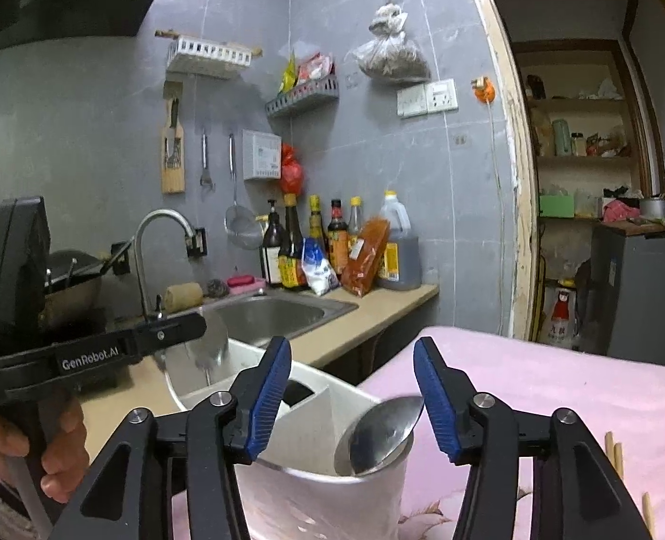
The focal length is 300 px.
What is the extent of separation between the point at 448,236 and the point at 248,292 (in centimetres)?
57.3

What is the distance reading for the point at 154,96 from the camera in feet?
2.026

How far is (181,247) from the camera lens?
0.758 metres

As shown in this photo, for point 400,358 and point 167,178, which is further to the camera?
point 167,178

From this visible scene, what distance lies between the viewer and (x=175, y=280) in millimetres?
750

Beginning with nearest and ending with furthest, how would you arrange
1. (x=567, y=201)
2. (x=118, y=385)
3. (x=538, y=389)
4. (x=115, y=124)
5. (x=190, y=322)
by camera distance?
(x=190, y=322) < (x=538, y=389) < (x=118, y=385) < (x=115, y=124) < (x=567, y=201)

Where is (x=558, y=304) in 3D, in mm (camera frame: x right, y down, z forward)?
(1212, 190, 1239)

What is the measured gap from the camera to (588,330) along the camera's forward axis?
1.018 metres

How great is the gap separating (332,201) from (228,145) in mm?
383

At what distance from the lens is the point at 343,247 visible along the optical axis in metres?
0.865

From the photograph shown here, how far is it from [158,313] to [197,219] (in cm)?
32.5

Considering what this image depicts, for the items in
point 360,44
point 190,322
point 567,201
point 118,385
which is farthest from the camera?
point 567,201

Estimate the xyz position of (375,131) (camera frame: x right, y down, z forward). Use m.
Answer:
(0.120, -0.401, 0.780)

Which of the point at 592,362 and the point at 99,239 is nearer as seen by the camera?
the point at 592,362

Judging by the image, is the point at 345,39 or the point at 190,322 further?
the point at 345,39

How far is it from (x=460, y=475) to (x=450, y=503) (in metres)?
0.031

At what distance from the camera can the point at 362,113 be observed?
0.794 metres

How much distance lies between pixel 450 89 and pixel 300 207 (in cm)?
62.7

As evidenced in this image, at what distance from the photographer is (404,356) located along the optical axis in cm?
38.9

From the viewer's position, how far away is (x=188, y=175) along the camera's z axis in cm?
74.7

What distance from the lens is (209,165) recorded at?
2.600 feet

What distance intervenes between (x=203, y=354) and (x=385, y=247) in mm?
590

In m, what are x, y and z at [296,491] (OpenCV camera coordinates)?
(-0.014, 0.080, 0.084)
